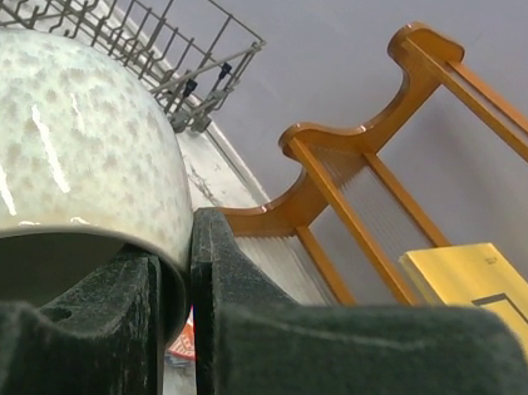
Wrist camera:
Measure how far the speckled grey mug is from the gripper's fingertips. Use inches. Around 2.5 inches, I'd say.
